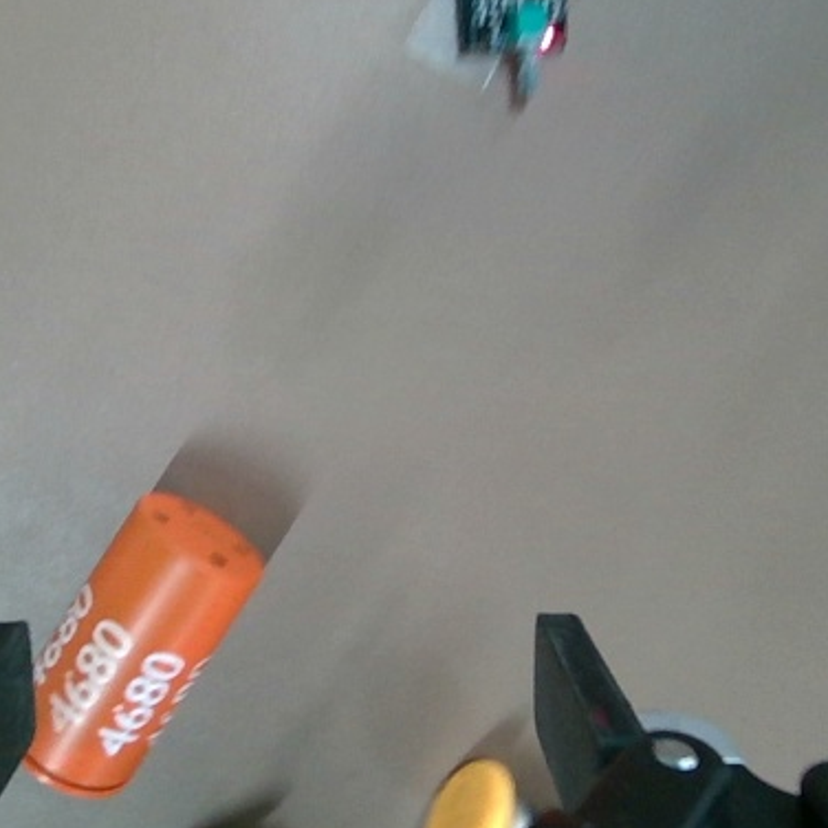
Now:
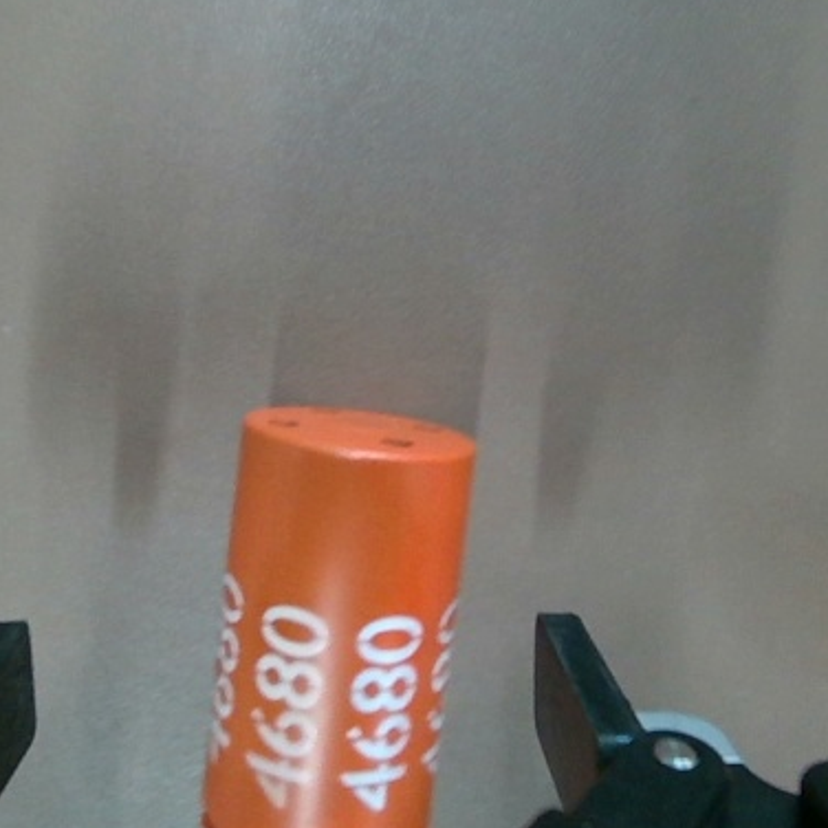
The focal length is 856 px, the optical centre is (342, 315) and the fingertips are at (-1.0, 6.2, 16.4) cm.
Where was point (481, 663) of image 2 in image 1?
[208, 693]
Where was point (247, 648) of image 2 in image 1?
[80, 635]
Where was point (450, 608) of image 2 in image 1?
[204, 660]
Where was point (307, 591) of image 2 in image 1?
[129, 619]
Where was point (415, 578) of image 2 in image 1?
[193, 636]
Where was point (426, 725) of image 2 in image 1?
[159, 719]
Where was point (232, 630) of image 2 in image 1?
[75, 620]
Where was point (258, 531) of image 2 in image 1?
[116, 570]
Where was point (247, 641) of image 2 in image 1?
[82, 631]
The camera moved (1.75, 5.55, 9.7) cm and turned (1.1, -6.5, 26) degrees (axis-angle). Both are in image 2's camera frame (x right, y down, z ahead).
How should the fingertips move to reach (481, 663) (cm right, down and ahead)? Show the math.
In image 1: (208, 693)
Lens distortion: small
Corrected for the turn = (208, 693) rotated by (-1.1, 6.5, -26) degrees = (486, 711)
Parallax in y = 711 - 663 = 48 px
Pixels from centre = 711 - 315 = 396 px
Depth = (focal length * move down - pixels from centre * move ahead) / parallax = (856 * 5.55 - 396 * 9.7) / 48 = (4750.8 - 3841.2) / 48 = 909.6 / 48 = 18.9 cm
Right of the camera = (x - centre x) * depth / focal length = (481 - 342) * 18.9 / 856 = 3.1 cm
Down from the camera = (y - centre y) * depth / focal length = (663 - 315) * 18.9 / 856 = 7.7 cm
Offset = (right, down, depth) - fingertips = (3.1, 7.7, 18.9) - (-1.0, 6.2, 16.4) = (4.1, 1.5, 2.5) cm
Would the fingertips close on that exact spot? no
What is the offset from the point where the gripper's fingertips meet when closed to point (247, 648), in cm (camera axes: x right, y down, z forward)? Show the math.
In image 1: (80, 635)
Lens distortion: small
Corrected for the turn = (80, 635) rotated by (-1.1, 6.5, -26) degrees = (345, 708)
Parallax in x = 345 - 247 = 98 px
Pixels from centre = 345 - 342 = 3 px
Depth = (focal length * move right - pixels from centre * move ahead) / parallax = (856 * 1.75 - 3 * 9.7) / 98 = (1498 - 29.1) / 98 = 1468.9 / 98 = 15.0 cm
Right of the camera = (x - centre x) * depth / focal length = (247 - 342) * 15.0 / 856 = -1.7 cm
Down from the camera = (y - centre y) * depth / focal length = (648 - 315) * 15.0 / 856 = 5.8 cm
Offset = (right, down, depth) - fingertips = (-1.7, 5.8, 15.0) - (-1.0, 6.2, 16.4) = (-0.7, -0.4, -1.4) cm
Would the fingertips close on that exact spot? yes
